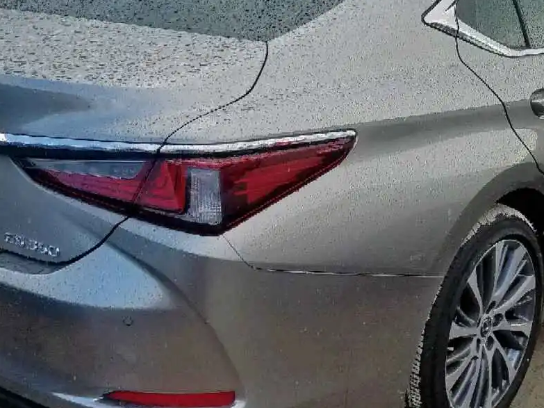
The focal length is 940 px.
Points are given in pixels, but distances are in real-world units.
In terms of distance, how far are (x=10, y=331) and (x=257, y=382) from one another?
1.89ft

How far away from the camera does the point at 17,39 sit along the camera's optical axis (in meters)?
2.48

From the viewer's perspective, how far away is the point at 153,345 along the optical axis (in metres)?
2.02

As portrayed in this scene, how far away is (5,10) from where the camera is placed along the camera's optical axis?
2.89 m

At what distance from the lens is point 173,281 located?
1.98 m

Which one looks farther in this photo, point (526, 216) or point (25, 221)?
point (526, 216)

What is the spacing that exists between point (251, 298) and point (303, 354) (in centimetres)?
23

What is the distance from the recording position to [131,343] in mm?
2023

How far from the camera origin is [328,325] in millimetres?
2181

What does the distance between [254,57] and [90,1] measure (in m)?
0.82

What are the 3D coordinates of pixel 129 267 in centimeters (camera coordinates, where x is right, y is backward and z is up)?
(-30, -200, -14)

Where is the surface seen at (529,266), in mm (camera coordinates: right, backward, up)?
(802, -2905, -195)

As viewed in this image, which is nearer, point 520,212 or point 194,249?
point 194,249

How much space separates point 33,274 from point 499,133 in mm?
1310

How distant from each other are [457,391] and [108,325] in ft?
3.82

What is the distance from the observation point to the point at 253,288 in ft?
6.65

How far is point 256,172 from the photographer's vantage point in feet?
6.61

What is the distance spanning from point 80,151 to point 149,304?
36 cm

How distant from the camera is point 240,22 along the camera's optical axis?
246 cm

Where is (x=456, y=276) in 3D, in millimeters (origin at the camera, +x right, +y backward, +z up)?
(495, -2503, -194)
